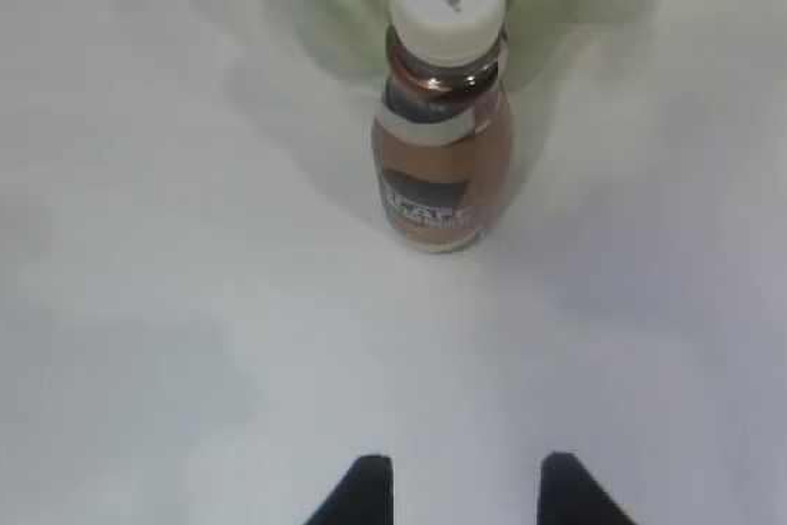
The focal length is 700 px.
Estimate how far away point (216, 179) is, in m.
0.35
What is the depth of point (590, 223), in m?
0.35
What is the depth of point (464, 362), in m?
0.34
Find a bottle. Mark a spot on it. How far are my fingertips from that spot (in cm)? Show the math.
Where the fingertips would meet: at (466, 505), depth ≈ 12.0 cm
Bottle: at (444, 118), depth ≈ 23.4 cm
Forward = object depth - fingertip depth = 23.4 - 12.0 = 11.4 cm
Right of the fingertips ≈ -0.5 cm
Down from the fingertips ≈ -9.9 cm
Straight-line distance = √(forward² + right² + down²) = √(11.4² + (-0.5)² + (-9.9)²) = 15.1 cm
